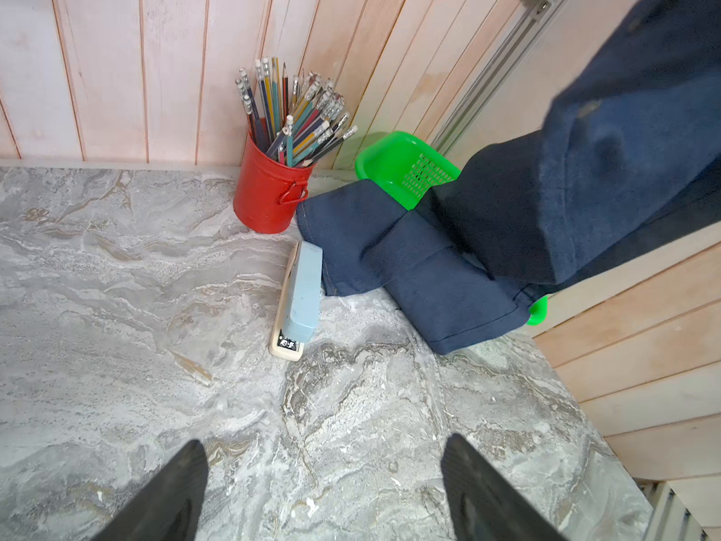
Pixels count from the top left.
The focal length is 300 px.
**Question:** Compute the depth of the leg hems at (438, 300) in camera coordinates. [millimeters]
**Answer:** Along the camera's viewing axis, the leg hems at (438, 300) are 425 millimeters out.

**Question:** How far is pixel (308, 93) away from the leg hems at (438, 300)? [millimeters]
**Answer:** The distance from pixel (308, 93) to the leg hems at (438, 300) is 286 millimeters.

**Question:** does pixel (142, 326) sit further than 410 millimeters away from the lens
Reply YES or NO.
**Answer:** NO

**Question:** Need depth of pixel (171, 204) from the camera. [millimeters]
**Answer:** Pixel (171, 204) appears at a camera distance of 378 millimeters.

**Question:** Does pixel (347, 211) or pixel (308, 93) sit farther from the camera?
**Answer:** Of pixel (347, 211) and pixel (308, 93), the one sitting further away is pixel (347, 211).

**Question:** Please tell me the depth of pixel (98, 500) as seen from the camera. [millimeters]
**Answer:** The picture puts pixel (98, 500) at a depth of 208 millimeters.

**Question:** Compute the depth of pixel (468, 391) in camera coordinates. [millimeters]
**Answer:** Relative to the camera, pixel (468, 391) sits at a depth of 458 millimeters.

